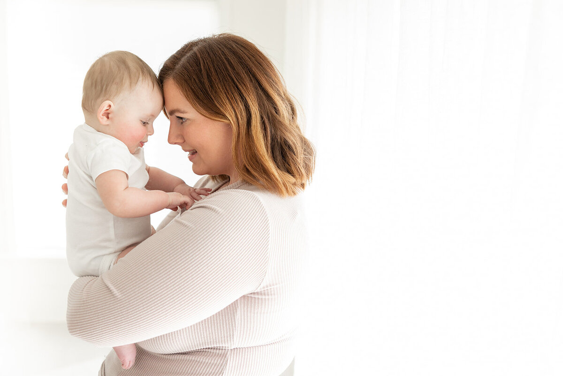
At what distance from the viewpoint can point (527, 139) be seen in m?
0.62

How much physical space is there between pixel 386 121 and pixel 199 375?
0.79 metres

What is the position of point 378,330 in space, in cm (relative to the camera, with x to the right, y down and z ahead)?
(27, 39, 114)

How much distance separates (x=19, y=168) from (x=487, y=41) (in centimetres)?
224

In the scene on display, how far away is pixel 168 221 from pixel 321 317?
2.32 feet

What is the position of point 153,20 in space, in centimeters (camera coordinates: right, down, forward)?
(-65, -85, 209)

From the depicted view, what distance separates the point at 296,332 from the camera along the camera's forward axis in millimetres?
1162

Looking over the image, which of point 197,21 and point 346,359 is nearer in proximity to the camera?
point 346,359

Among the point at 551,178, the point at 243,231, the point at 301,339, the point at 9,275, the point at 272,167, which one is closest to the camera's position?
the point at 551,178

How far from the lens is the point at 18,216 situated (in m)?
2.19

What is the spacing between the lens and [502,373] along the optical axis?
70 centimetres

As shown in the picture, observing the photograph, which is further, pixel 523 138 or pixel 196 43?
pixel 196 43

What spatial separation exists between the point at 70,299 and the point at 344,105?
100 centimetres

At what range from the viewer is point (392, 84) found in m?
1.08

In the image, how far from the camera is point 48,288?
87.0 inches

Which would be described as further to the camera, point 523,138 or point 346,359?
point 346,359

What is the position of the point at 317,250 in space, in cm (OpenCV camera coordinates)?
(15, 26, 167)

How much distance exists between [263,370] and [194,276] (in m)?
0.39

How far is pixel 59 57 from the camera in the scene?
207 cm

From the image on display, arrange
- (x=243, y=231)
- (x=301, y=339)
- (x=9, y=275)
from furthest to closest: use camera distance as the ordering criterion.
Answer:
(x=9, y=275), (x=301, y=339), (x=243, y=231)

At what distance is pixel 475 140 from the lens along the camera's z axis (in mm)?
738

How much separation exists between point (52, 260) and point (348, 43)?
187cm

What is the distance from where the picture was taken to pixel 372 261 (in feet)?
3.82
